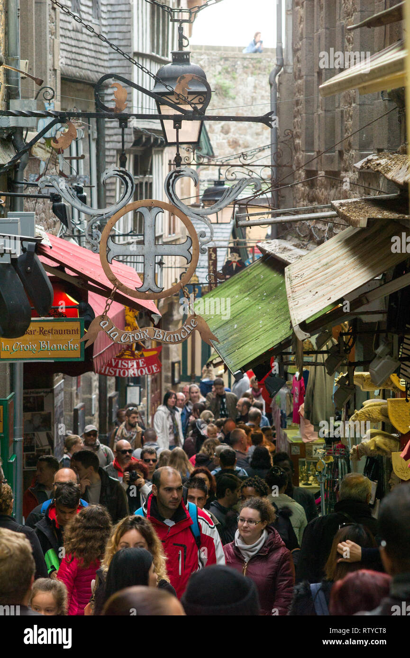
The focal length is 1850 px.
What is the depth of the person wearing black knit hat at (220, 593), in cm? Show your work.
Edges: (180, 599), (258, 599)
Actual size ≈ 26.9 cm
Size in the image = 258 − 180 = 78 px
Distance = focal length × actual size ÷ size in the image = 1850 × 26.9 ÷ 78 = 638.0 cm
